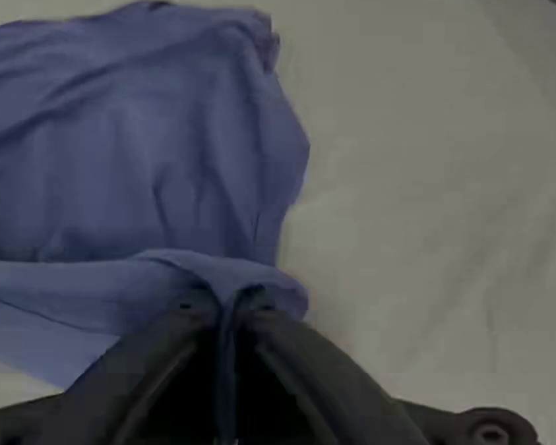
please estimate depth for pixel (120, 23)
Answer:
0.320m
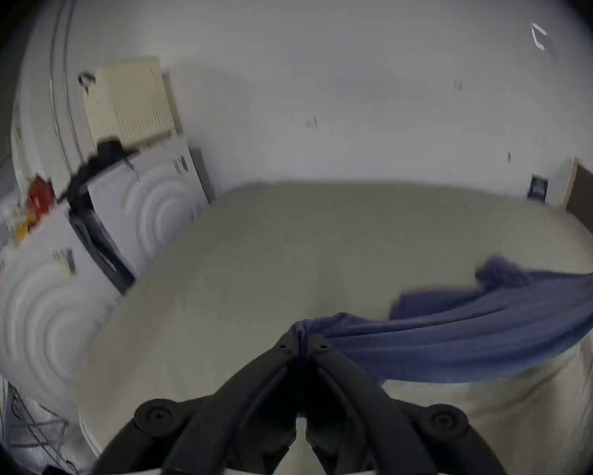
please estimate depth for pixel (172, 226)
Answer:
0.797m
